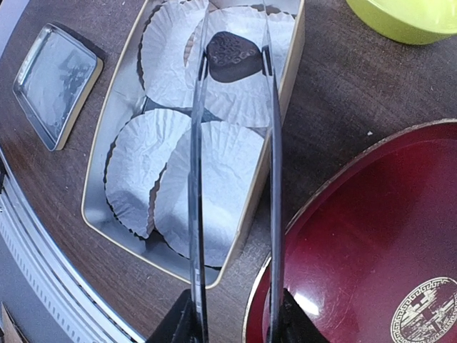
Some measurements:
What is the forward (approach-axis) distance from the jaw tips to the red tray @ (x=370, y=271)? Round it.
4cm
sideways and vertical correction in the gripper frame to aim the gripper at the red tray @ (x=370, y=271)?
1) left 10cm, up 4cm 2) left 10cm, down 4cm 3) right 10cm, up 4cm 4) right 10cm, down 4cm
4) right 10cm, down 4cm
